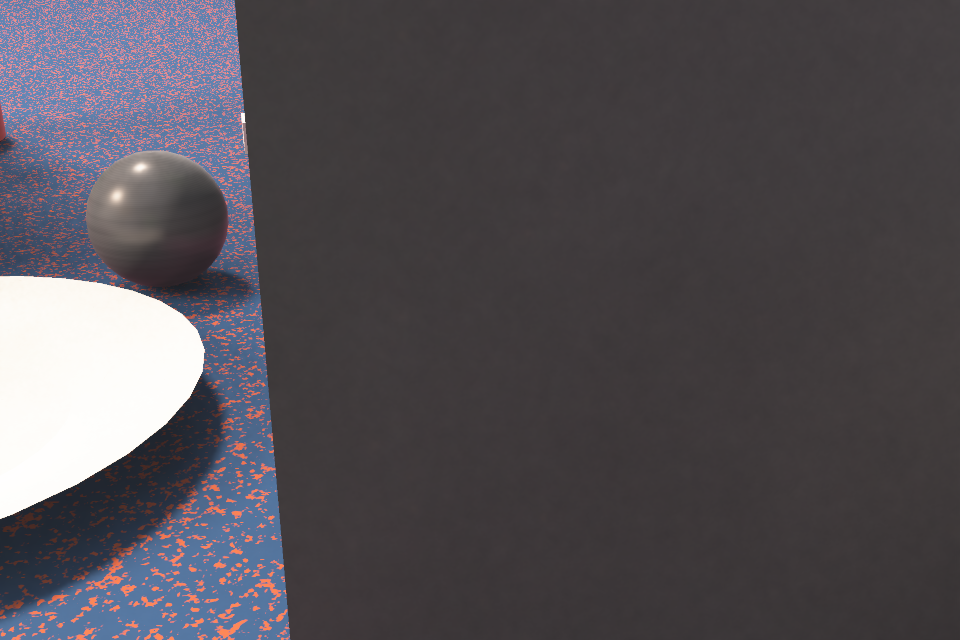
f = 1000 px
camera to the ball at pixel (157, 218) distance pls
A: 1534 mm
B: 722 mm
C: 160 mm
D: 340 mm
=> D
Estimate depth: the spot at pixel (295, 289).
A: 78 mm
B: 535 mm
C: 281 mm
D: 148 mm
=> D
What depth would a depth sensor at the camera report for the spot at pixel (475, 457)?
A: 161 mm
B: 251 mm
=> A
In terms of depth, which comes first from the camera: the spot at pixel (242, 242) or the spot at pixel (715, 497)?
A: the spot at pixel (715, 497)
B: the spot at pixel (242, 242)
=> A
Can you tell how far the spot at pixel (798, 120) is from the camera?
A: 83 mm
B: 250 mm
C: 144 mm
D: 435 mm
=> C
